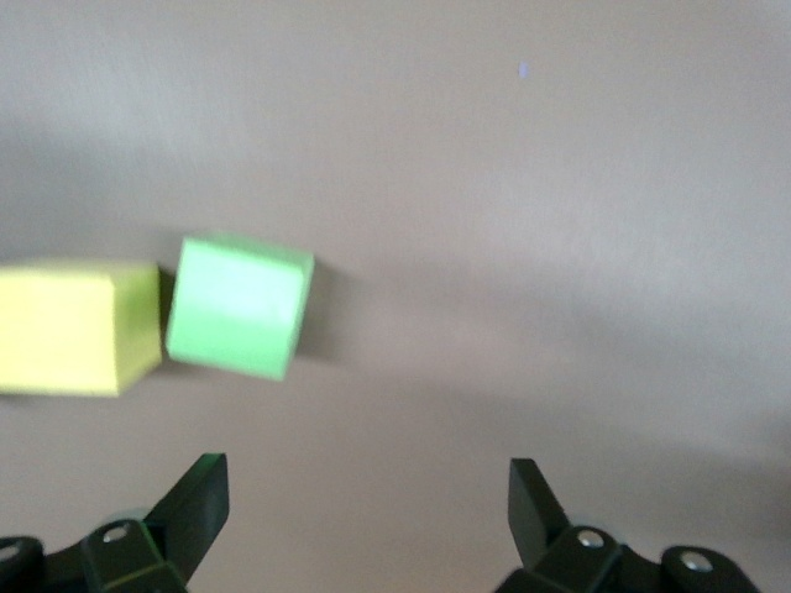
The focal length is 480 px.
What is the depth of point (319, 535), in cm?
34.0
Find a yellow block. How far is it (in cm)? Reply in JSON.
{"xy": [78, 320], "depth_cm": 24.0}
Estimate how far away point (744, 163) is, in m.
0.31
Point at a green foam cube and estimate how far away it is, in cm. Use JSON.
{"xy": [240, 295], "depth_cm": 24.4}
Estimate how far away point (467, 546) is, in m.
0.35
